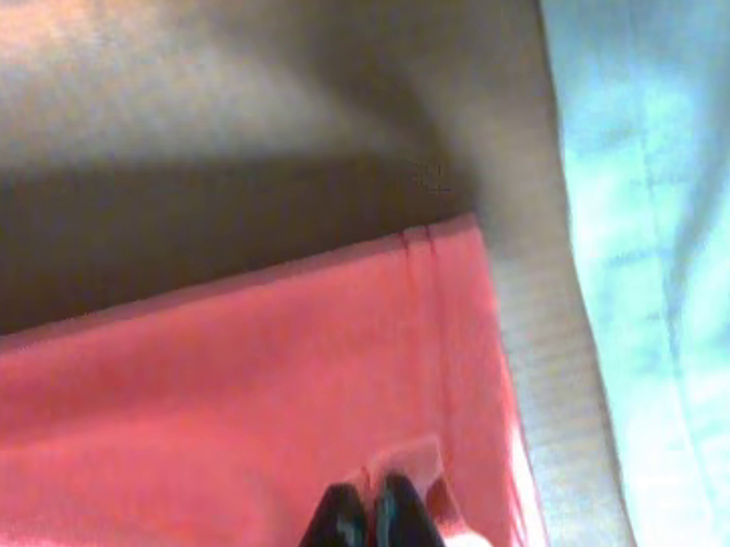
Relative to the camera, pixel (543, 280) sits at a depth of 17.7 cm.
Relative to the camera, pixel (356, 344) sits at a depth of 16.8 cm.
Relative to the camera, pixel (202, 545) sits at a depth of 17.9 cm.
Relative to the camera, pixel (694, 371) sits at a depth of 16.1 cm.
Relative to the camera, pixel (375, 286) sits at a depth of 16.7 cm.
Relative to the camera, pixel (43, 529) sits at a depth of 17.8 cm.
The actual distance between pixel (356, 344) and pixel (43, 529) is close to 10.3 cm.
